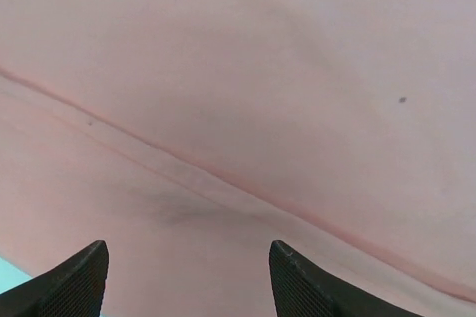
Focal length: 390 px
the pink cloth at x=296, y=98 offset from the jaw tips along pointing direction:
3.7 inches
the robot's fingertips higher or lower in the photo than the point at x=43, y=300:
Higher
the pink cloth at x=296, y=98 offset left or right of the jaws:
Right: 2.2 inches
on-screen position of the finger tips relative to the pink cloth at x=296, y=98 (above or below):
Below
